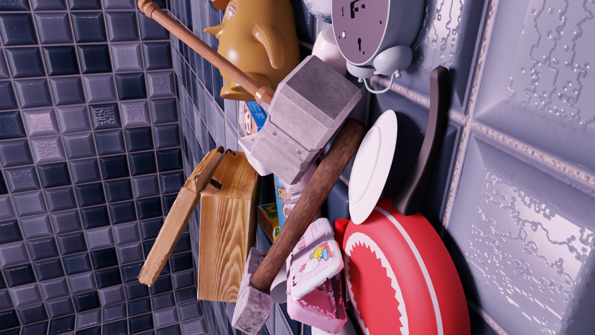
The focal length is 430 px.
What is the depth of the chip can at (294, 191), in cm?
70.5
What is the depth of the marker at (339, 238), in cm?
65.1
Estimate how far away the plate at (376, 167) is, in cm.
48.7
